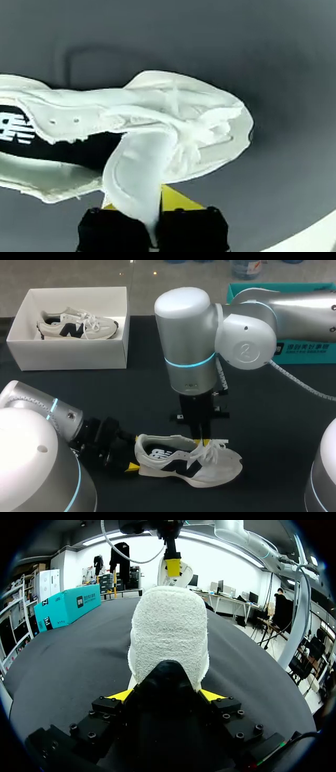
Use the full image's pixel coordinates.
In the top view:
In this image, is the dark insole at pixel (x=26, y=134) over 0.13 m away from the camera?
yep

Say which is more distant from the camera: point (x=59, y=56) or point (x=252, y=40).
point (x=252, y=40)

depth check: point (x=198, y=190) vs point (x=150, y=33), which is farther
point (x=198, y=190)

Any idea how far the dark insole at pixel (x=26, y=134) is from point (x=96, y=75)? [meters] Just the number.
0.091

Say which is nearer to the lens: point (x=288, y=54) or point (x=96, y=75).
point (x=96, y=75)

What's the distance from my viewpoint to point (x=90, y=87)? [meters] Just the number.
0.215

What is the direct line distance between point (x=198, y=190) and point (x=150, y=33)? [meters] Just the number.
0.194

